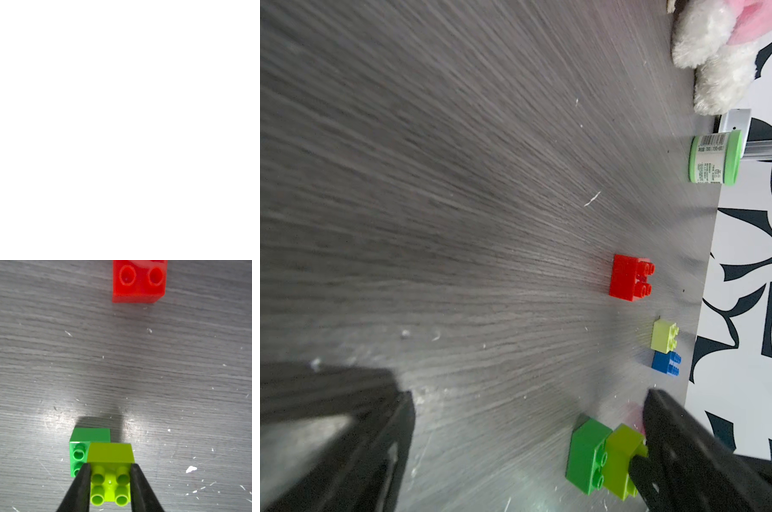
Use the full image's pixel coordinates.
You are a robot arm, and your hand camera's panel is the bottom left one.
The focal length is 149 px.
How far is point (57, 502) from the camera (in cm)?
15.1
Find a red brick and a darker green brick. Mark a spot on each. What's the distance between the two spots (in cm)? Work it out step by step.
Red brick: at (139, 278), depth ≈ 8.8 cm
Darker green brick: at (88, 435), depth ≈ 12.1 cm
Offset across the image ≈ 10.3 cm
Depth offset = 12.1 - 8.8 = 3.3 cm
Straight-line distance = √(offset across the image² + depth offset²) = √(10.3² + 3.3²) = 10.8 cm
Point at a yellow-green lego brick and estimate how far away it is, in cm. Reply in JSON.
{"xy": [110, 453], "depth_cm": 10.0}
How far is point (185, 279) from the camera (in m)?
0.106
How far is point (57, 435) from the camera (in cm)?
13.2
